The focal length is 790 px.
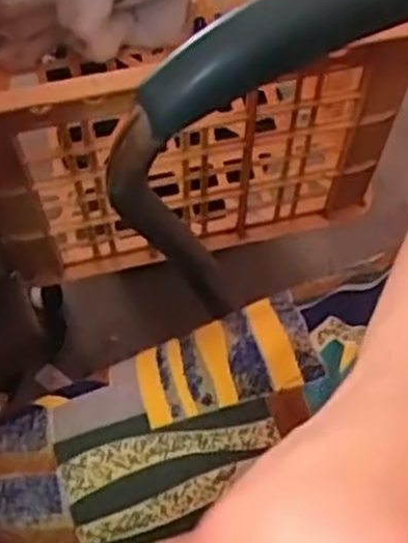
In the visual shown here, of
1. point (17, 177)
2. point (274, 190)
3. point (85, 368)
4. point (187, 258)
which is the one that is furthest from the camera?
point (85, 368)

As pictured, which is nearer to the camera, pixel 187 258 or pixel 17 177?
pixel 187 258

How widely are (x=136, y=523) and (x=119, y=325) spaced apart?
63.7 cm

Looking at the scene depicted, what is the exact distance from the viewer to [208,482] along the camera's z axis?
37.7cm

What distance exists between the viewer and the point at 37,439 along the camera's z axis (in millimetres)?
391

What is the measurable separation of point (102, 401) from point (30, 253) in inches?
13.42

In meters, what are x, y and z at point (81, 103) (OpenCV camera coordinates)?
(-0.083, -0.114, 0.540)

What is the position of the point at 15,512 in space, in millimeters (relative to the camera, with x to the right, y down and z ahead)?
(-88, 113, 370)

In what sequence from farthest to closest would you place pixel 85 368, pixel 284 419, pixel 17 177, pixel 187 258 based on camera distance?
pixel 85 368 > pixel 17 177 > pixel 187 258 > pixel 284 419

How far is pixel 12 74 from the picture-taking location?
85.8 cm

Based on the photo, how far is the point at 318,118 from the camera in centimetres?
64.2

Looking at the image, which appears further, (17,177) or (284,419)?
(17,177)

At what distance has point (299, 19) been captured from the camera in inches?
14.87

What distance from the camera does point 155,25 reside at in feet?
2.838

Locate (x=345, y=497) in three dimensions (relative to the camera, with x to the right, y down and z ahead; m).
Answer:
(0.024, 0.038, 0.132)

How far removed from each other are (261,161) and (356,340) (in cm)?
30.9

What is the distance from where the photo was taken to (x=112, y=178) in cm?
42.3

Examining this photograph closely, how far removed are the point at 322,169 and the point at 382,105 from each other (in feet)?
0.312

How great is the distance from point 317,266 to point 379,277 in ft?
1.962

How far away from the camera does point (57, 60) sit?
869mm

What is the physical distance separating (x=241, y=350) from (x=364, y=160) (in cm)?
36.0

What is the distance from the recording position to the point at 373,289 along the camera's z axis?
0.439 metres
